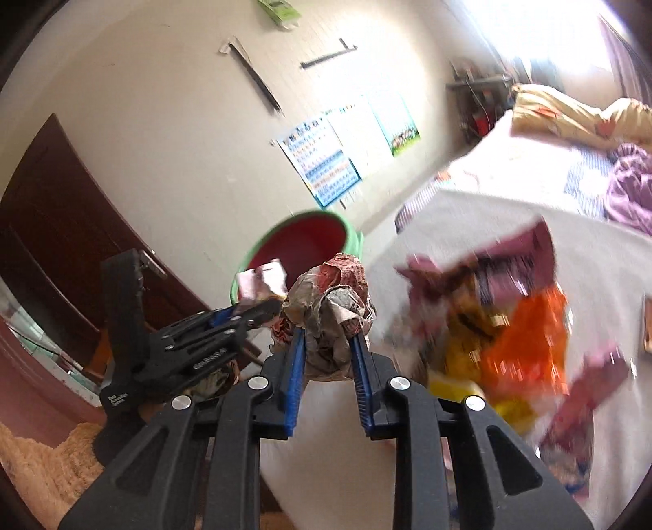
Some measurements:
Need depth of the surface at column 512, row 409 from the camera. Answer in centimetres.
12.7 cm

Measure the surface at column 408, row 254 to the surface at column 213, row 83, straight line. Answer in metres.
1.410 m

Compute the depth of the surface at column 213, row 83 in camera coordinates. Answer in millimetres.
989 mm

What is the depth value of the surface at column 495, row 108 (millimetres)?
1679 mm

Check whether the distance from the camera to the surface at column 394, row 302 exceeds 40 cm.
No

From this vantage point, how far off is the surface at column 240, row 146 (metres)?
1.214 m

